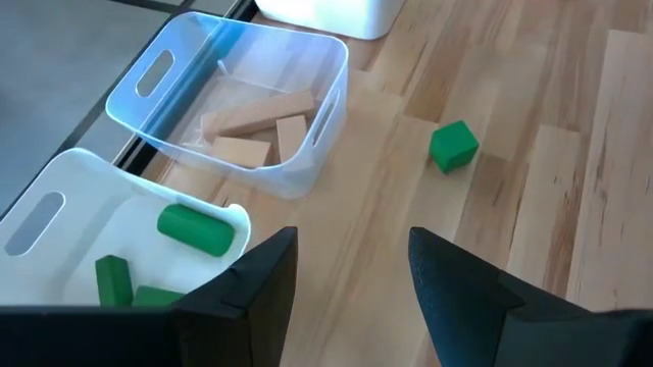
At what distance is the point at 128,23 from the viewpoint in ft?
6.698

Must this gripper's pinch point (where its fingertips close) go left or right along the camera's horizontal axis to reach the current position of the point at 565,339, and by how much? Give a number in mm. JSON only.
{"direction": "right", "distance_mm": 25}

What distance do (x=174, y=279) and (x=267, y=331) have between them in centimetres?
26.4

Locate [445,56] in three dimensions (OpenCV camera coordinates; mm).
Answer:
(131, -147, 370)

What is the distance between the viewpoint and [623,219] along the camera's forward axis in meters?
0.267

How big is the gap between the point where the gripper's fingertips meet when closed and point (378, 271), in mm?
178

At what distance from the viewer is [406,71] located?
0.369 metres

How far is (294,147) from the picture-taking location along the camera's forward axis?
1.062 ft

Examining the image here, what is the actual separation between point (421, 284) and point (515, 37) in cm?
38.4

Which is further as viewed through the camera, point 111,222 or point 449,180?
point 111,222

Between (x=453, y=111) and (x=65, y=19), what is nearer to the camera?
(x=453, y=111)

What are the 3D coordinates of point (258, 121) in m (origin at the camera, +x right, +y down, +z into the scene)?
(-0.073, -0.067, 0.343)

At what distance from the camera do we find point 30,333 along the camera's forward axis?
35mm

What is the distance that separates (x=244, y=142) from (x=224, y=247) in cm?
10.8

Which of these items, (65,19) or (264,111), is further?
(65,19)

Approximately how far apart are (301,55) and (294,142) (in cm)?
13.9

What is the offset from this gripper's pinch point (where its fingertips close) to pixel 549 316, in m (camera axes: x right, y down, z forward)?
(0.026, 0.002, -0.055)

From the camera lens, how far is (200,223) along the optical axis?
28.7cm

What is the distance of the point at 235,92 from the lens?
388mm

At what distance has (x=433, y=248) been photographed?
9.0cm

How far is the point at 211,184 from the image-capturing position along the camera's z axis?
33.8 centimetres

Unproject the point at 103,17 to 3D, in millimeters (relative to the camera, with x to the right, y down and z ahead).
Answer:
(-1455, -1094, 2112)

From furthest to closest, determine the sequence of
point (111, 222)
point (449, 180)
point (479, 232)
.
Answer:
point (111, 222), point (449, 180), point (479, 232)

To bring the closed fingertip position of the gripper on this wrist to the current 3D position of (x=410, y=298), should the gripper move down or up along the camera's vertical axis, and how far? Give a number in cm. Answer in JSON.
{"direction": "down", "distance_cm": 7.0}

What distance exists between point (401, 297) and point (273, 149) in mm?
185

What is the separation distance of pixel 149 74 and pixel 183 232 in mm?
170

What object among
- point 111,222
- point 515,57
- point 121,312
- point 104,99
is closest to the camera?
point 121,312
